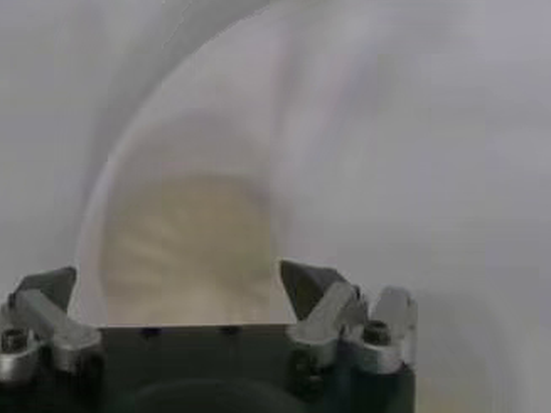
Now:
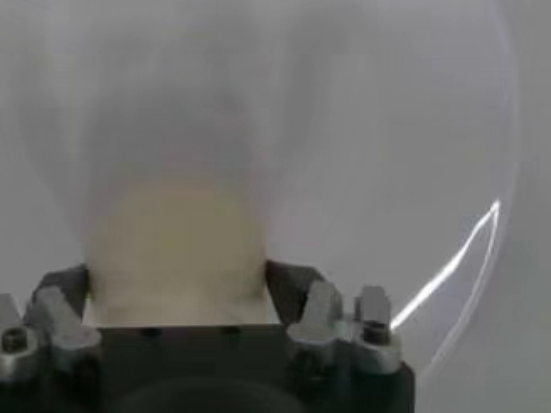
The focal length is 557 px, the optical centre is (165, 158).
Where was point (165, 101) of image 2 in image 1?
[421, 307]
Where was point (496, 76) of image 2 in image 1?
out of view
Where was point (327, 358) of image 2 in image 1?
on the gripper
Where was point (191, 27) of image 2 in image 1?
[459, 240]
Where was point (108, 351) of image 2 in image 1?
on the gripper
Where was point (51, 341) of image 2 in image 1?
on the gripper
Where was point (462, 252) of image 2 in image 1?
out of view
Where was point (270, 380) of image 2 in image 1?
on the gripper
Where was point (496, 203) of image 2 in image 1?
out of view
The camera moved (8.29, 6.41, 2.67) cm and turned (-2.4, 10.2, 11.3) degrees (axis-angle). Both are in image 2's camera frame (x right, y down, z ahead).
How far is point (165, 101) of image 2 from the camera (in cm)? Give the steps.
In image 1: (421, 307)
Lens distortion: small
Without the rotation = (421, 307) rotated by (2.4, -10.2, -11.3) degrees = (328, 234)
Disparity in x = 328 - 165 = 163 px
Pixels from centre = 328 - 165 = 163 px
Depth = (focal length * move right - pixels from centre * move ahead) / disparity = (557 * 8.29 - 163 * 2.67) / 163 = (4617.53 - 435.21) / 163 = 4182.32 / 163 = 25.7 cm
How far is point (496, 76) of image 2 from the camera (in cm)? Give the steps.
In image 1: out of view, so can't triangulate
Depth ~ 25.1 cm
